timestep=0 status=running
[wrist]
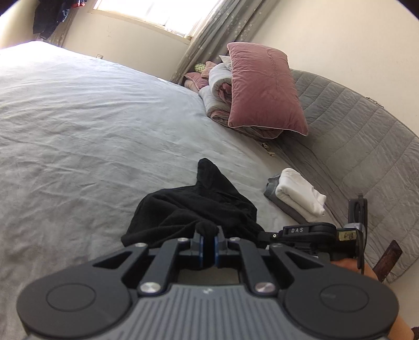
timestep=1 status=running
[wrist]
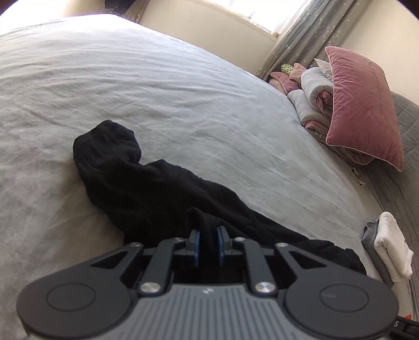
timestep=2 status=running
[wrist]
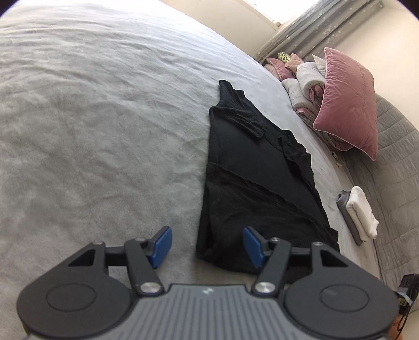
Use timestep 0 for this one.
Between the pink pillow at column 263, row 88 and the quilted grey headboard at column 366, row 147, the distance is 0.605 metres.
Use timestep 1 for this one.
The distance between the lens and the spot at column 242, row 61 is 1.931 metres.
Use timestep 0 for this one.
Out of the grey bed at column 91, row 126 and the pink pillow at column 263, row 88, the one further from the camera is the pink pillow.
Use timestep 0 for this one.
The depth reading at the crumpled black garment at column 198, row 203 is 0.340 metres.
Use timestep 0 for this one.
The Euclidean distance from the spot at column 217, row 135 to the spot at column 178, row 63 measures 1.829 metres.
